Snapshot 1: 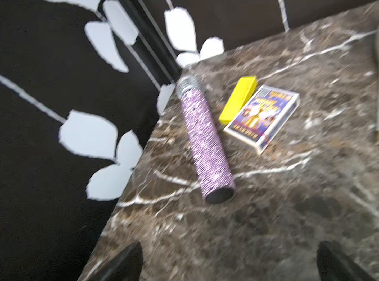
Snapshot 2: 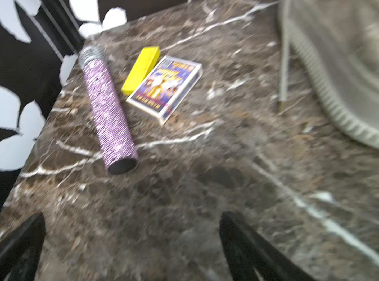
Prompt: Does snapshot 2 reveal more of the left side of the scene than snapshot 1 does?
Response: no

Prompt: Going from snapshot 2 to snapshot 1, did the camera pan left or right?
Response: left

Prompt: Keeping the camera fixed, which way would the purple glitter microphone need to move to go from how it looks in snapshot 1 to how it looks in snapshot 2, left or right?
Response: left

